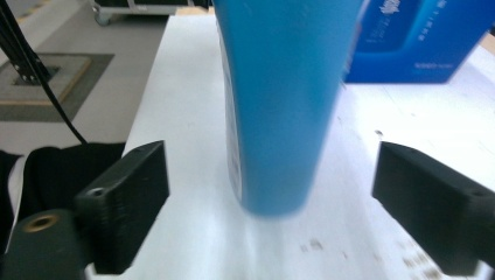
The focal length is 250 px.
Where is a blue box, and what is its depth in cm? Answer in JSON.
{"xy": [419, 34], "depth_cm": 27.3}
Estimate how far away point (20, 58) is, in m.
1.243
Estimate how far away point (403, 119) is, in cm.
27.8
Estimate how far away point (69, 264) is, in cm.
4.8
